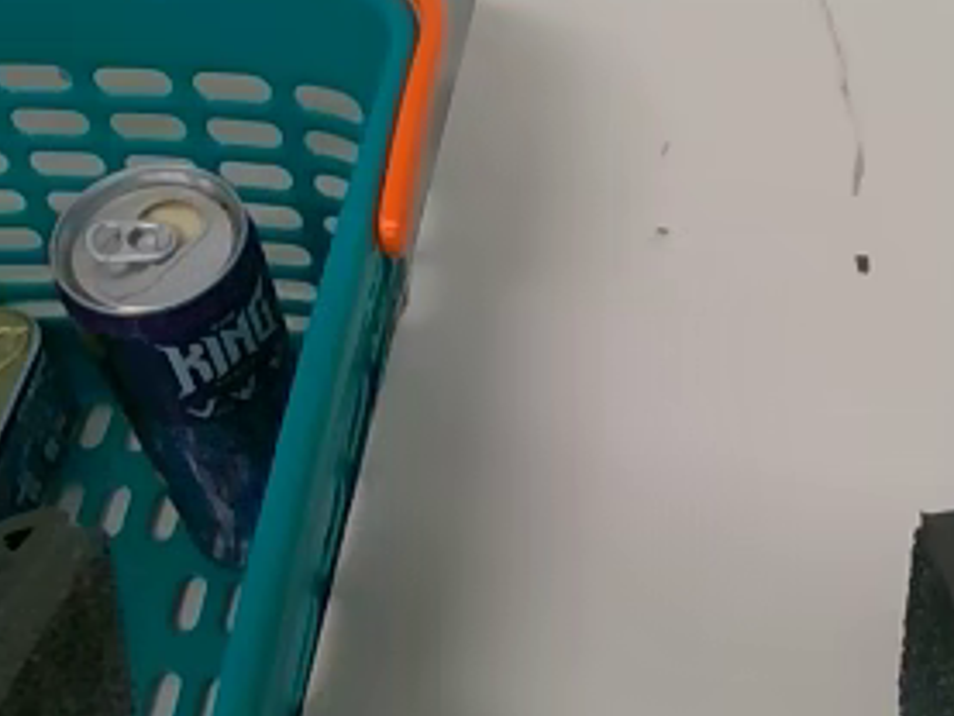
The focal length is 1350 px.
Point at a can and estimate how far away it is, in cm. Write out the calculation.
Location: (160, 256)
Edges: (119, 398), (280, 311)
Size in pixels = sqrt((280 - 119)^2 + (398 - 311)^2) = 183 px
True size: about 5.3 cm
Distance from the camera = focal length * true size / size in pixels = 1350 * 5.3 / 183 = 39.1 cm
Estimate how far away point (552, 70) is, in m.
0.428
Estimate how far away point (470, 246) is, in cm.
39.0
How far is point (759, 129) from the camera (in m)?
0.414
